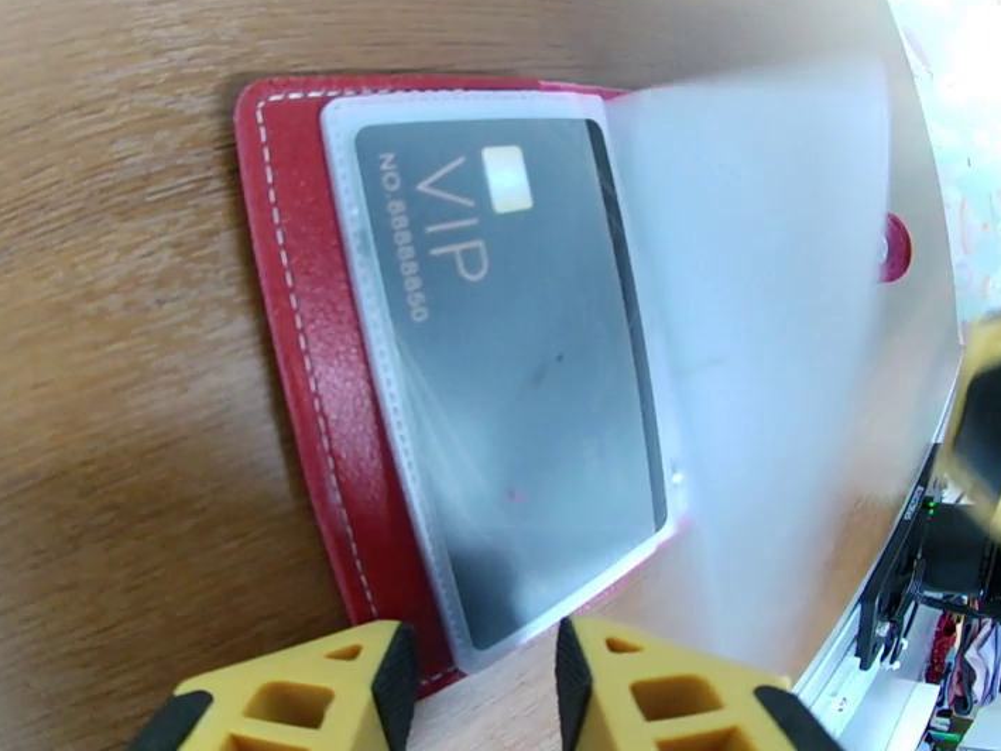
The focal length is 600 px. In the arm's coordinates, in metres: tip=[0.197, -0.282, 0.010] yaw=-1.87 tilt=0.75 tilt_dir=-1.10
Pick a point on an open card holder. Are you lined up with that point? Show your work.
Open card holder: at (288, 316)
Spot straight below the gripper: (480, 615)
Gap right in the image ≈ -0.031 m
Gap up in the image ≈ 0.051 m
Image right, in the arm's axes = (cos(yaw), sin(yaw)) = (cos(-1.87), sin(-1.87)) = (-0.295, -0.956)
Image up, in the arm's axes = (-sin(yaw), cos(yaw)) = (0.956, -0.295)
Move = gap right · image right + gap up · image up = -0.031 · (-0.295, -0.956) + 0.051 · (0.956, -0.295) = (0.058, 0.015) m
Target = tip + move = (0.197, -0.282) + (0.058, 0.015) = (0.255, -0.267) m
Distance to move = √(0.058² + 0.015²) = 0.060 m
Lined up (within 0.02 m)? 0.060 ≥ 0.02, so no
